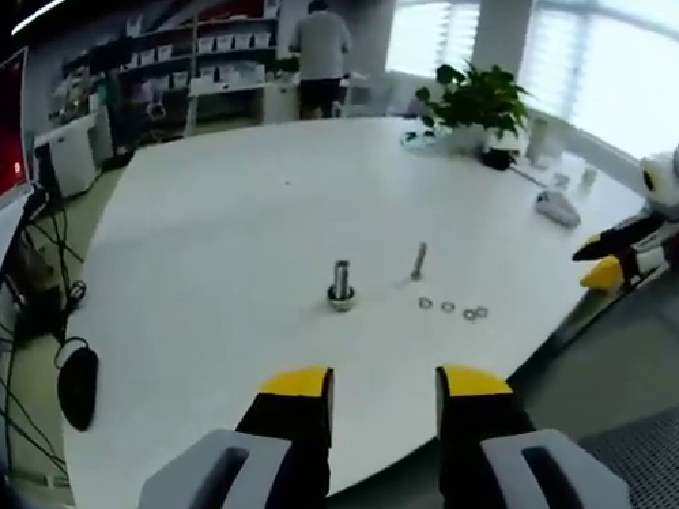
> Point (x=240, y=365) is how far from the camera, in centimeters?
About 29.3 cm.
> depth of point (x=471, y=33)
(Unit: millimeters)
About 2203 mm.
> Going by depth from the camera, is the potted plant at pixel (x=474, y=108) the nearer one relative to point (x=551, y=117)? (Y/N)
Y.
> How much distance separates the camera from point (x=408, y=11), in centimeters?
About 279.4 cm.
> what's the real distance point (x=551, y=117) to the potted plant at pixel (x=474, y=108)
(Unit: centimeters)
About 179.6 cm.
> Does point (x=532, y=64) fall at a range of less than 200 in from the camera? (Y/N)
Y.
